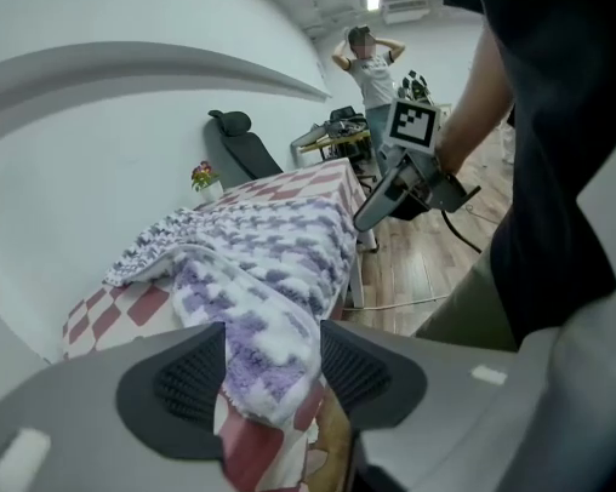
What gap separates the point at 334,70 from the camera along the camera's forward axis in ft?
10.355

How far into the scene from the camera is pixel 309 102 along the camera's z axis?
95.77 inches

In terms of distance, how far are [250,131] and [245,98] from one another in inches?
10.81

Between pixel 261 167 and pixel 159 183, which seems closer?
pixel 159 183

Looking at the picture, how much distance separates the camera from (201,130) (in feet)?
2.394

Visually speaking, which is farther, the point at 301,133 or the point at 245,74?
the point at 301,133

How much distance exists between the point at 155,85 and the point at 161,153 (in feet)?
1.140

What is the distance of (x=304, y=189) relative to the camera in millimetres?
427

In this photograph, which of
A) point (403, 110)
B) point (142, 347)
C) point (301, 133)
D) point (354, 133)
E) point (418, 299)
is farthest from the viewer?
point (301, 133)

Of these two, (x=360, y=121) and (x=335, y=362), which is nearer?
(x=335, y=362)

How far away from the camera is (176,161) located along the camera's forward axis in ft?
2.031

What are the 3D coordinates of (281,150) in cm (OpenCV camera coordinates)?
(-21.5, -85.3, 150.7)

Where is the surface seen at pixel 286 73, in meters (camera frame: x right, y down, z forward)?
(-0.144, -1.709, 1.379)

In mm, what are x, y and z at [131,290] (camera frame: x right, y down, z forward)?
(-332, 94, 253)

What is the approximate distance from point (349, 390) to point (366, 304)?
117.6 cm

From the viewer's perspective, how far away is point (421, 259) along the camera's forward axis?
135.8 centimetres

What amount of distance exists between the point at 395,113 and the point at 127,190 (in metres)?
0.786

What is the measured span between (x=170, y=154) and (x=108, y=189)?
0.307 m

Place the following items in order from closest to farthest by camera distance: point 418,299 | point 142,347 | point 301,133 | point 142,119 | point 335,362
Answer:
point 142,347 < point 335,362 < point 142,119 < point 418,299 < point 301,133

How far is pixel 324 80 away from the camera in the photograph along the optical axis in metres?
3.139

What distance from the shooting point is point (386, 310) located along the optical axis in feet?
3.548

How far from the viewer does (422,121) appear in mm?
195

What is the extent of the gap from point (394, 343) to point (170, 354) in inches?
3.32
